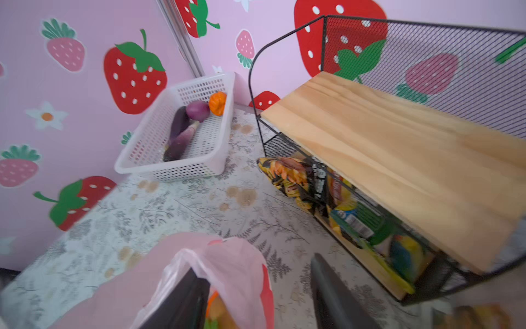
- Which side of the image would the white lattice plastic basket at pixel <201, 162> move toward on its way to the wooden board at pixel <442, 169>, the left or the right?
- right
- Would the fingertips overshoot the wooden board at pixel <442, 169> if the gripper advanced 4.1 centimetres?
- no
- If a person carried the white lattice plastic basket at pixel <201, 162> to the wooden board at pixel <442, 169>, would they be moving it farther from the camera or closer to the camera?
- closer
